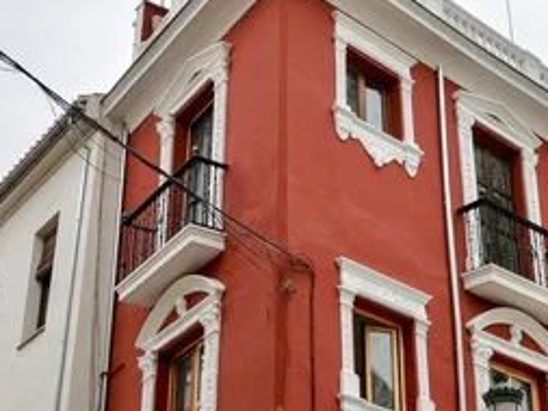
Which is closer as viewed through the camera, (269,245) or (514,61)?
(269,245)

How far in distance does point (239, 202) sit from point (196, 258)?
2.34 ft

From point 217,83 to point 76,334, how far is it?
330 centimetres

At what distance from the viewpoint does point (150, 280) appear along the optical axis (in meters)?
12.2

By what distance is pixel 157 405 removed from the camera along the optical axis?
1206 cm

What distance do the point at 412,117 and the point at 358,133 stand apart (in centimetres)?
115

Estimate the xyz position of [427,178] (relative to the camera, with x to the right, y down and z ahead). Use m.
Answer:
(1.73, -0.30, 12.77)

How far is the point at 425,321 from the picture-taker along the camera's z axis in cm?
1166

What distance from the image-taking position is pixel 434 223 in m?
12.5

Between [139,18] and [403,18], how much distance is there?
4.28 meters

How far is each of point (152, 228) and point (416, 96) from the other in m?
3.41

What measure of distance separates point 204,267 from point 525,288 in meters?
3.56

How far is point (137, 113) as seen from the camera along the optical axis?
14898mm

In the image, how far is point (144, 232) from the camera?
13.1m

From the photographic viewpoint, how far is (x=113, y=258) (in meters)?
14.1

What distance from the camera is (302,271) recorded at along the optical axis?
35.3ft

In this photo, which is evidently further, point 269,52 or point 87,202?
point 87,202

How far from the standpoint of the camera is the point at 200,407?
11151 millimetres

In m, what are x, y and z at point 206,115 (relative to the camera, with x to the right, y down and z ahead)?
(-0.78, -1.06, 13.54)

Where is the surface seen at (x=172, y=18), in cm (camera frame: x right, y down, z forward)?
(-126, -232, 1429)
